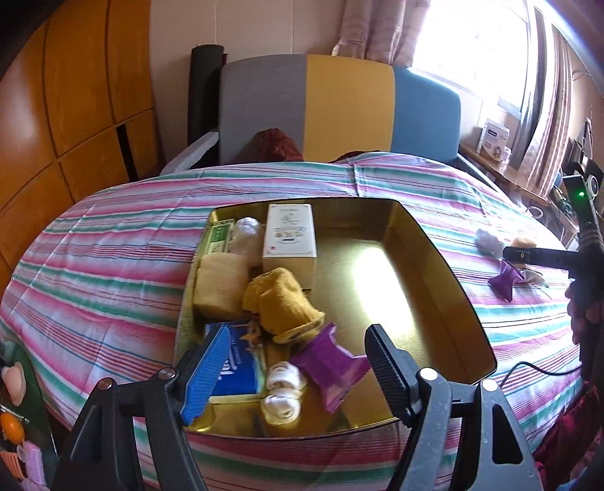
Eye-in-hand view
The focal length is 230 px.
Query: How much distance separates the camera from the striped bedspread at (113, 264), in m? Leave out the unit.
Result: 0.292
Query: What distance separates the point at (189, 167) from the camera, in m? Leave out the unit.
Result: 0.666
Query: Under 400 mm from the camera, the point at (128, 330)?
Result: yes
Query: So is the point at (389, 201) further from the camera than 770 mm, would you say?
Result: no
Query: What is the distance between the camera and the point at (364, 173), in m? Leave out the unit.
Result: 0.477
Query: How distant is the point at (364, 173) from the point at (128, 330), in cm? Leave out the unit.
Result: 52.1
